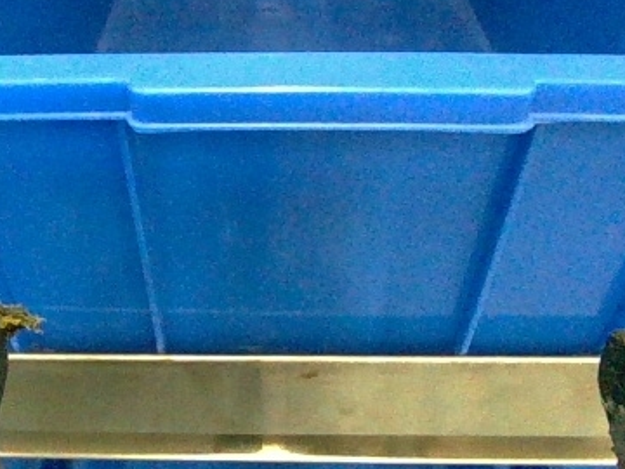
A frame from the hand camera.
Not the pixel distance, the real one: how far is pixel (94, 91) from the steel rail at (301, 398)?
16.1 cm
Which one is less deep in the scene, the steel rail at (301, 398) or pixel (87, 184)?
pixel (87, 184)
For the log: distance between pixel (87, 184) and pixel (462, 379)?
16.7 cm
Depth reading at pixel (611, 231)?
26.5 cm
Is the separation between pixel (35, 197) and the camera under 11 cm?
no
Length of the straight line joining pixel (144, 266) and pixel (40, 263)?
4.5 cm
